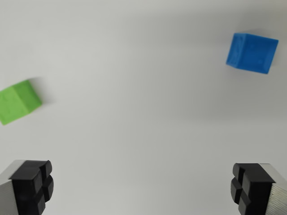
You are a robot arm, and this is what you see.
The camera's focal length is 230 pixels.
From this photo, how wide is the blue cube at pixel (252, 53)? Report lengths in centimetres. around 6.9 centimeters
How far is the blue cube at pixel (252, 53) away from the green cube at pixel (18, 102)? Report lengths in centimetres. around 38.9 centimeters
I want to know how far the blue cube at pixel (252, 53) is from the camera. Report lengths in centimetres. around 35.6 centimeters
